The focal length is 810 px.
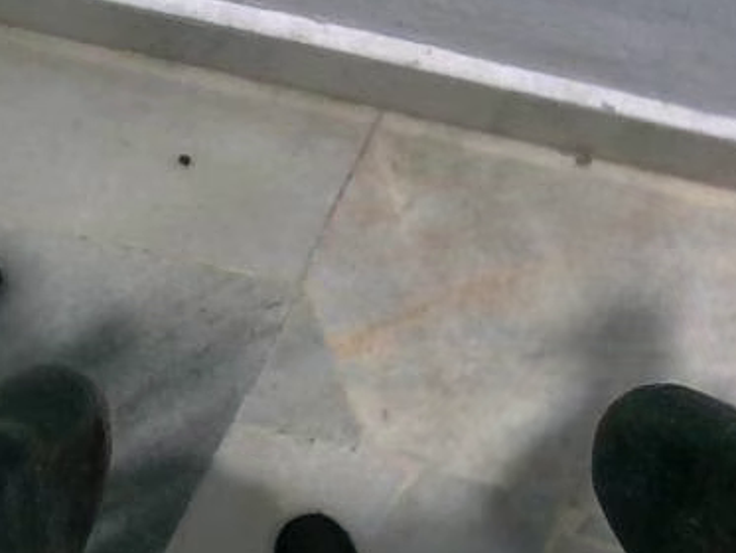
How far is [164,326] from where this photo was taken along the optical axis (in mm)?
666

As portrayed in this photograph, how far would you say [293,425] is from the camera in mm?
652

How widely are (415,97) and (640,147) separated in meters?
0.186

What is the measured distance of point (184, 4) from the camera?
0.638m

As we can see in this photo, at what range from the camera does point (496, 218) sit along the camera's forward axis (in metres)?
0.699

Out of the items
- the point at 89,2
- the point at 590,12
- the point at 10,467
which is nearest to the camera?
the point at 10,467

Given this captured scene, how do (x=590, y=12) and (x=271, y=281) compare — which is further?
(x=271, y=281)

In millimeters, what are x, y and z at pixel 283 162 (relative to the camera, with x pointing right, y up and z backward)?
(-73, 96, -699)

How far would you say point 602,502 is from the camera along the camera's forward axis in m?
0.105

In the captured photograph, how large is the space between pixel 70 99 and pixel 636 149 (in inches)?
19.06

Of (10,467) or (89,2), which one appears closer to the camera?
(10,467)

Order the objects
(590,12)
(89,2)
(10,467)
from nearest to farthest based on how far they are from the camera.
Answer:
1. (10,467)
2. (590,12)
3. (89,2)

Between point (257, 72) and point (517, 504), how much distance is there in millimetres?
421

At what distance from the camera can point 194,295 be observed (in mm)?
673

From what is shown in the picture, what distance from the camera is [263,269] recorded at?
680mm

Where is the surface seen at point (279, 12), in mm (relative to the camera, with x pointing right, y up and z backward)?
(-69, 201, -632)

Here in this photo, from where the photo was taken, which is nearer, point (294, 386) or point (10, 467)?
point (10, 467)

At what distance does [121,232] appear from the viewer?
68.2cm

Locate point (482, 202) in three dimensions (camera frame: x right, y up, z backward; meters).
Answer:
(0.096, 0.061, -0.701)

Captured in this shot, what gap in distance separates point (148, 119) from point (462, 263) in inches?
11.76

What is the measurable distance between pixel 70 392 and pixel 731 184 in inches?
27.94

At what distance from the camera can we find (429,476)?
2.127ft

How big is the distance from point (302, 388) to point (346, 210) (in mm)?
155
